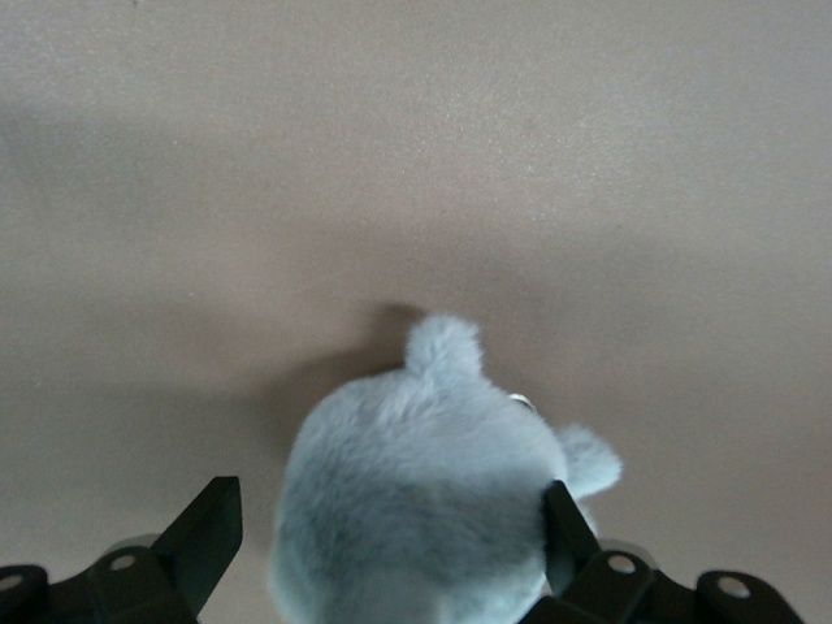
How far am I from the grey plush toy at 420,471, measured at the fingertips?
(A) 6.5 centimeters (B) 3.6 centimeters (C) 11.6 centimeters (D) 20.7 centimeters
B
